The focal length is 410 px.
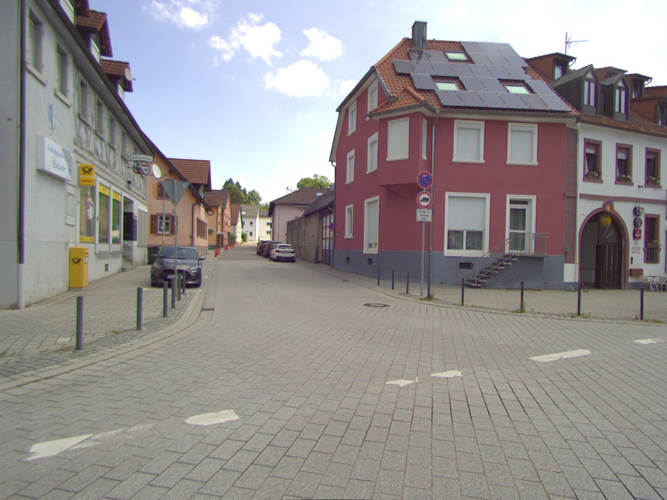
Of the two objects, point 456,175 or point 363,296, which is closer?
point 363,296

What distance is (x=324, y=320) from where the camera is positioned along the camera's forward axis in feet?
28.8

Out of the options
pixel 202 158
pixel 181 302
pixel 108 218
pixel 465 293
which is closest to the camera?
pixel 181 302

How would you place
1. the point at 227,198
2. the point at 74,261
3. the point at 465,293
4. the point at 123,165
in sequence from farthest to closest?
1. the point at 227,198
2. the point at 123,165
3. the point at 465,293
4. the point at 74,261

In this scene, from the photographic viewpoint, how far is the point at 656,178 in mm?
21929

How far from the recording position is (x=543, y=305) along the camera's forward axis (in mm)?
12206

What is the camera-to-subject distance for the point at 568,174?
765 inches

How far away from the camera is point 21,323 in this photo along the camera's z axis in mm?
7603

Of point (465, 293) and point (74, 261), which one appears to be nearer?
point (74, 261)

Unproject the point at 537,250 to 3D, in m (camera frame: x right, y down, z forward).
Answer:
(9.56, 0.03, 19.24)

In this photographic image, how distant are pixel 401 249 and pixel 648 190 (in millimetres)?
13945

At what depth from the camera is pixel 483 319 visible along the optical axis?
31.0 feet

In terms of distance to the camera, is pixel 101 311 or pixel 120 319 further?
pixel 101 311

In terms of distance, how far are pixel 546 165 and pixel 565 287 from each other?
5.50 metres

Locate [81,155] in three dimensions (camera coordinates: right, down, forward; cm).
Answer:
(-869, -315, 1418)

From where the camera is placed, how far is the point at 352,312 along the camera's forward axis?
992cm

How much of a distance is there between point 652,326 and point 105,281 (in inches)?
636

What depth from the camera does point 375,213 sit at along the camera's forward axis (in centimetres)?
2080

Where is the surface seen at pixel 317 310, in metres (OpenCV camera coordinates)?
(-0.40, 1.43, 10.06)

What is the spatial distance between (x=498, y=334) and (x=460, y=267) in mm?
11420

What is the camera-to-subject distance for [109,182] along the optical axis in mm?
17422

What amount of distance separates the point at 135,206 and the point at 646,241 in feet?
91.3

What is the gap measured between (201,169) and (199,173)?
0.63 metres
